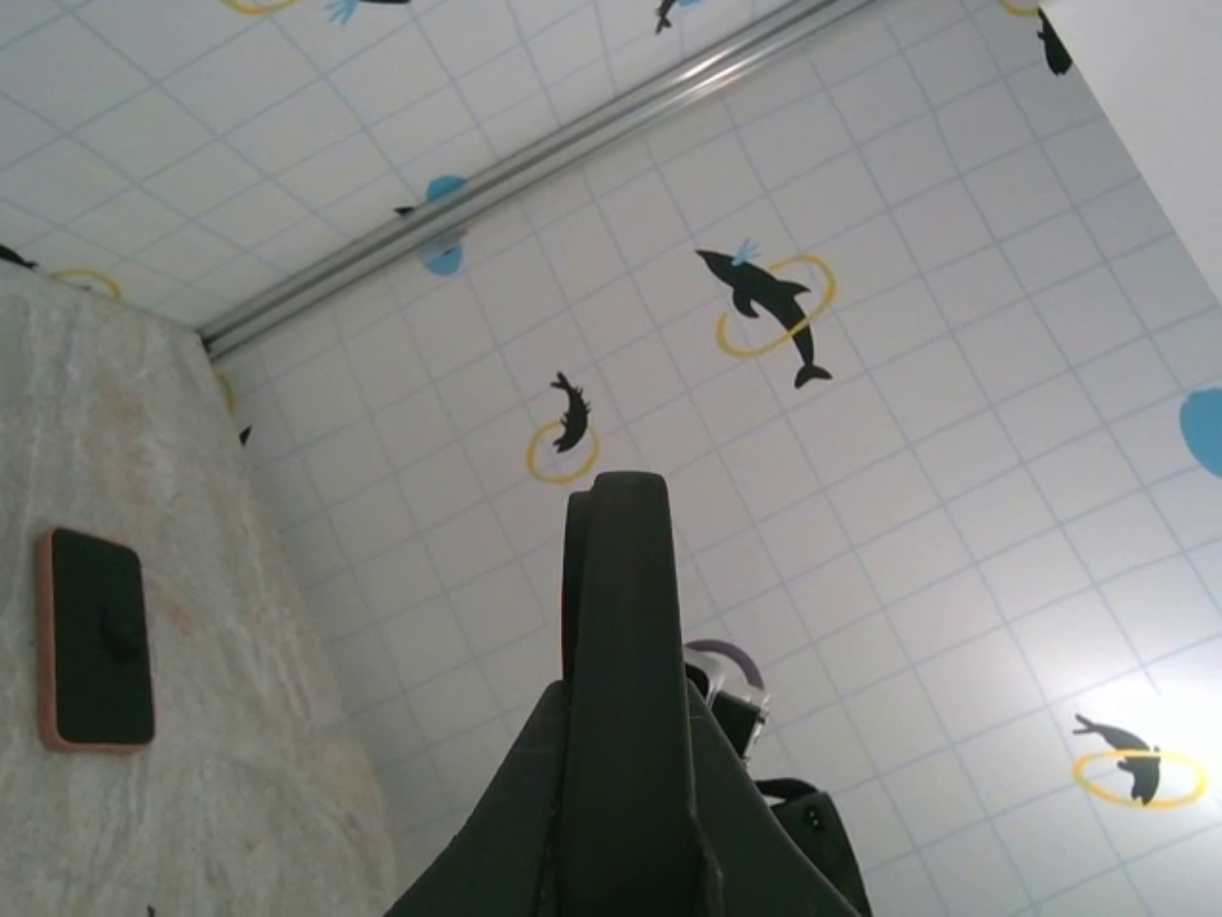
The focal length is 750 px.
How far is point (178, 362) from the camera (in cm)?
73.0
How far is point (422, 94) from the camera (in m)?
0.651
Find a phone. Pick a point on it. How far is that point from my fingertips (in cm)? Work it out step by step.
Where the fingertips would meet: at (619, 720), depth ≈ 9.6 cm
Phone: at (96, 677), depth ≈ 46.6 cm
Forward = object depth - fingertip depth = 46.6 - 9.6 = 37.0 cm
Right of the fingertips ≈ -32.4 cm
Down from the fingertips ≈ 10.2 cm
Distance = sqrt(forward^2 + right^2 + down^2) = sqrt(37.0^2 + (-32.4)^2 + 10.2^2) = 50.2 cm
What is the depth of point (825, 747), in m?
0.740
